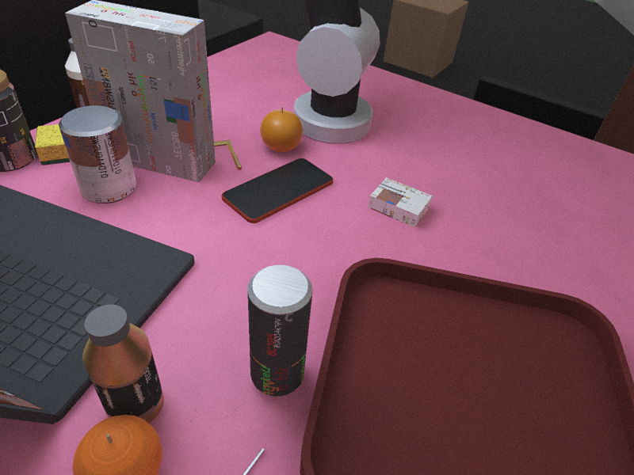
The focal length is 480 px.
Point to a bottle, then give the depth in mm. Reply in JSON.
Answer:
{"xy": [121, 365], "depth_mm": 373}

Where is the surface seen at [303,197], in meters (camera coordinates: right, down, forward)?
(-0.019, -0.057, 0.691)

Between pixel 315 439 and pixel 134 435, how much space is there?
0.511 ft

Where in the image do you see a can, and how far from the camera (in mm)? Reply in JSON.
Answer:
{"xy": [278, 328], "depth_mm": 389}

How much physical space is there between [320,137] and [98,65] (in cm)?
34.3

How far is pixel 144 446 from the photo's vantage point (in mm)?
371

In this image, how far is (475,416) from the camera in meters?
0.463

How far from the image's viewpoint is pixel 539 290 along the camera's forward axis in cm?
55.9

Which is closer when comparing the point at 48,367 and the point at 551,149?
the point at 48,367

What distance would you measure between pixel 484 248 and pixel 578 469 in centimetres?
28.7

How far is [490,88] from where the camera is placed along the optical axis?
2020 mm

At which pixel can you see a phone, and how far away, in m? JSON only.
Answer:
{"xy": [276, 190], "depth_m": 0.692}

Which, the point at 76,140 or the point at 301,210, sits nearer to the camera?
the point at 76,140

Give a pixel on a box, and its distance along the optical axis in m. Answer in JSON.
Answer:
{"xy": [400, 202], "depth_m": 0.668}

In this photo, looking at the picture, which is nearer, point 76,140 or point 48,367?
point 48,367

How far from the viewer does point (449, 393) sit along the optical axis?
479 millimetres

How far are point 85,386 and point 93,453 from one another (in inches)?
4.20

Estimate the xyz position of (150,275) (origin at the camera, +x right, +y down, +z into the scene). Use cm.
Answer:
(-19.0, 4.3, 55.2)

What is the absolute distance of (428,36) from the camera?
242.2cm

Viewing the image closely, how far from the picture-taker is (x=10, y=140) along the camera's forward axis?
2.172ft

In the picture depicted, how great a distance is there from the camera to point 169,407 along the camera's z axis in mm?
450
